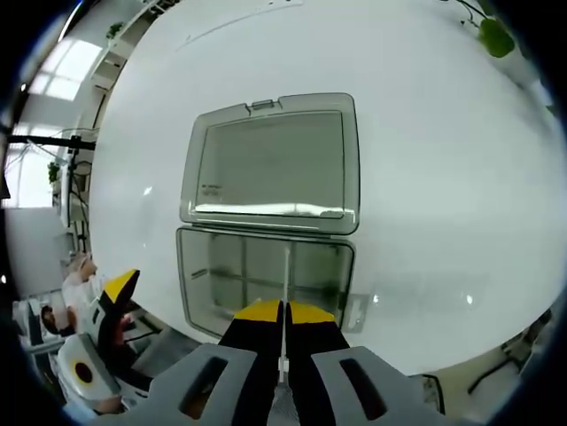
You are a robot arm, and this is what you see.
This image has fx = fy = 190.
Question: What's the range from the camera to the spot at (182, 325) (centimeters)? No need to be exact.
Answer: 24

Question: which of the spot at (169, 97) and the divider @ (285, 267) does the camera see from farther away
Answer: spot at (169, 97)

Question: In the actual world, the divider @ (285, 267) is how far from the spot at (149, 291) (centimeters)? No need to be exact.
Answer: 28

